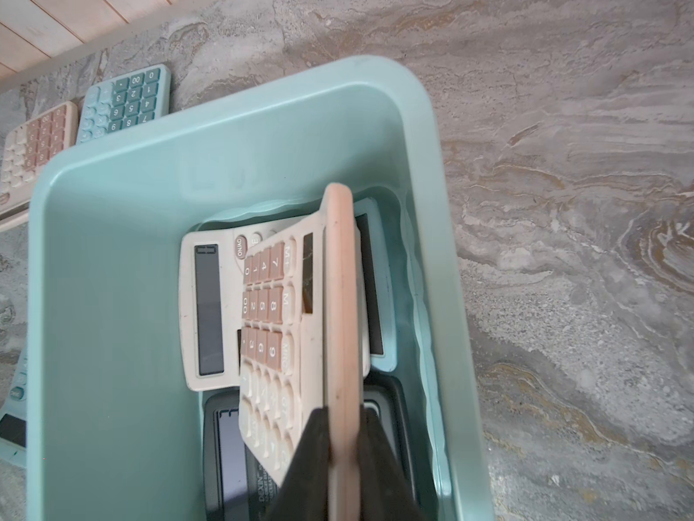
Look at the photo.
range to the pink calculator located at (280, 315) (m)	0.144
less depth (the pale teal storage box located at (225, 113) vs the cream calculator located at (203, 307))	pale teal storage box
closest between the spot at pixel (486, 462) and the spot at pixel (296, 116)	spot at pixel (486, 462)
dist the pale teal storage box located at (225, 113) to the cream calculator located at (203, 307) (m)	0.150
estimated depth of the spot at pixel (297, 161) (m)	0.175
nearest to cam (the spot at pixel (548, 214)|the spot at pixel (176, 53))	spot at pixel (548, 214)
